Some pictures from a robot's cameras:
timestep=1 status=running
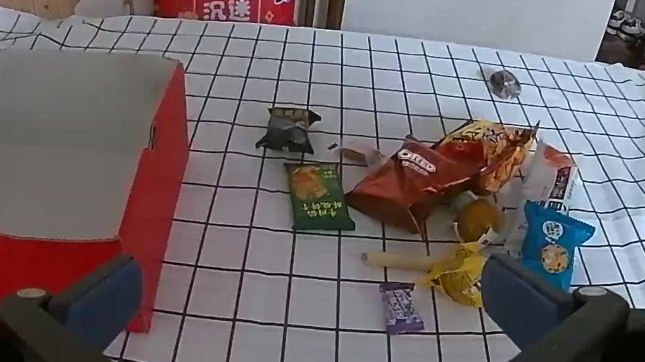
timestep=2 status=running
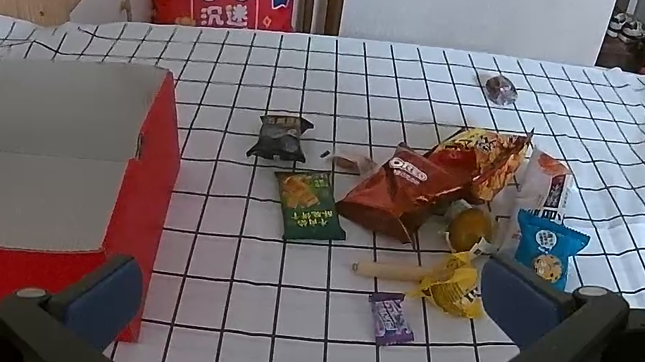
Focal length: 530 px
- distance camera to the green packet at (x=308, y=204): 18 inches
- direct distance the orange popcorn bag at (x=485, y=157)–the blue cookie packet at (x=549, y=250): 4 inches
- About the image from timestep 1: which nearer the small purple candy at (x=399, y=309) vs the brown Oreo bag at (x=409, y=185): the small purple candy
